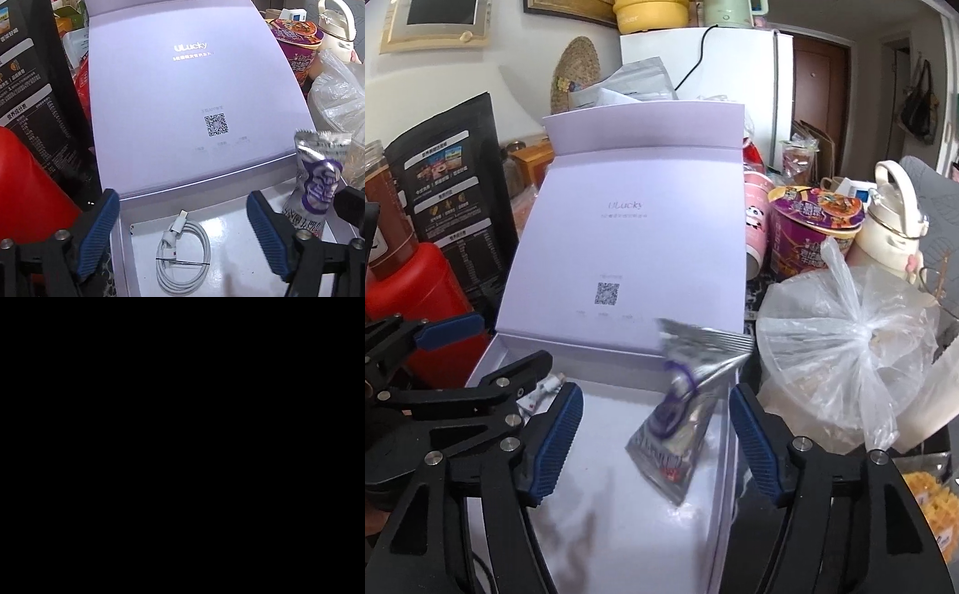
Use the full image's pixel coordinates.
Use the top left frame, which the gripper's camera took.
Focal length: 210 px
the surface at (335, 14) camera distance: 10 inches
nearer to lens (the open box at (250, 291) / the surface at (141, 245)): The open box at (250, 291)
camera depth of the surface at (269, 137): 7 inches
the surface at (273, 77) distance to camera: 8 inches
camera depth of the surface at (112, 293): 6 inches
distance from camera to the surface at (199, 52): 8 inches
